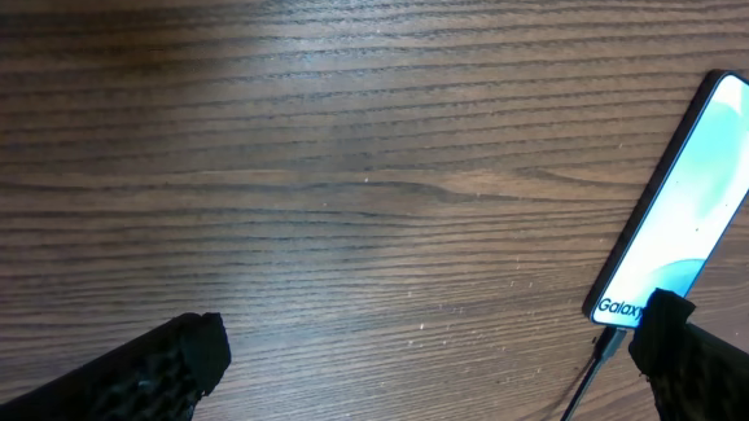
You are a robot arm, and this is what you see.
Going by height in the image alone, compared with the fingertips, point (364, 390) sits lower.
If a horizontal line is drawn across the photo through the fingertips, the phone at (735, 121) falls above it.
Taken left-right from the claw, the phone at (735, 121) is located 176 millimeters right.
